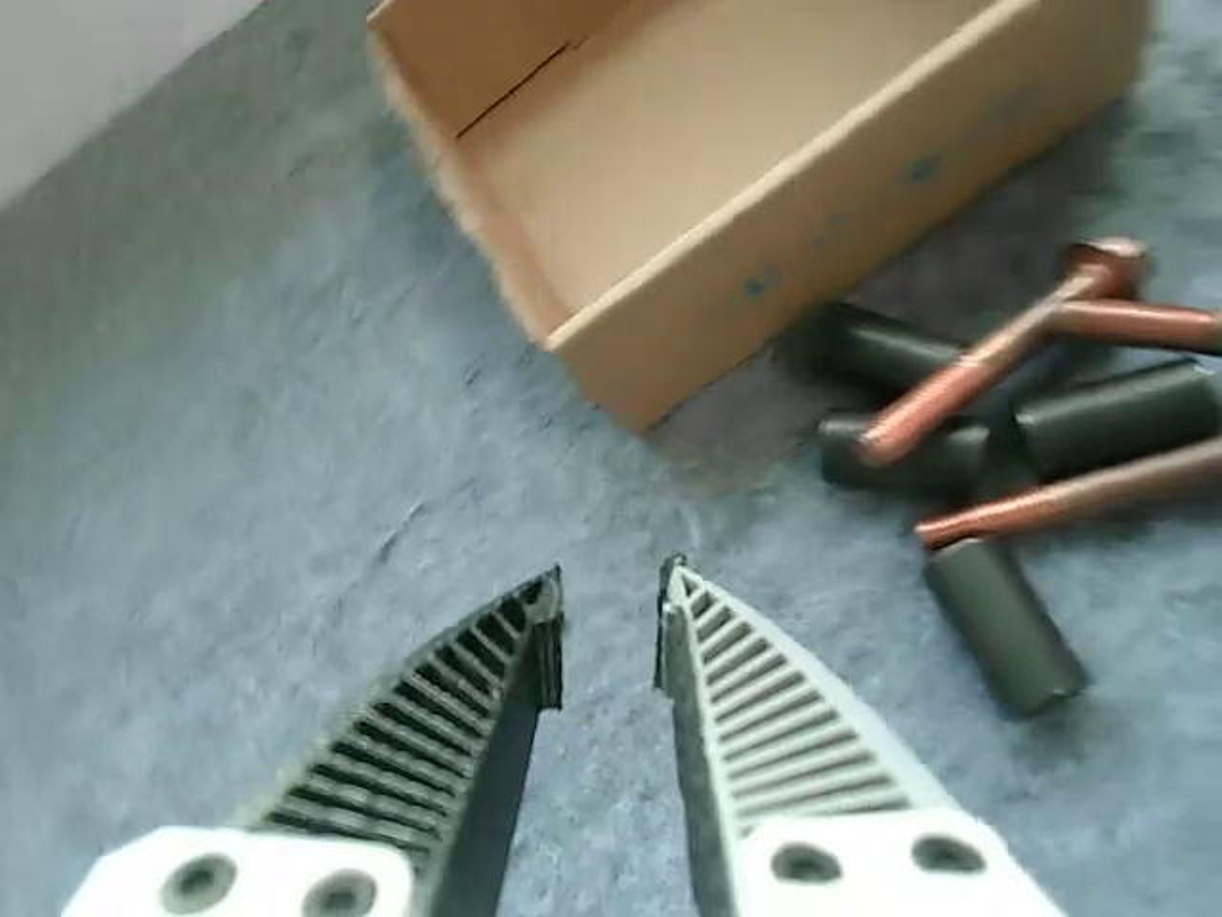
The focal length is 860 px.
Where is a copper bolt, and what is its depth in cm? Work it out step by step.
Location: (1104, 268)
Edges: (860, 439), (1139, 245)
Size in the image = √((1139 − 860)² + (439 − 245)²) = 340 px
Physical size ≈ 7.2 cm
Distance from the camera = focal length × physical size / size in the image = 860 × 7.2 / 340 = 18.2 cm
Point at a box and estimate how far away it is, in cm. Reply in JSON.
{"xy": [673, 172], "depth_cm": 25.7}
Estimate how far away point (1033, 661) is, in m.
0.164
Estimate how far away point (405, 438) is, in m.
0.271
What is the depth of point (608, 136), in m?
0.273
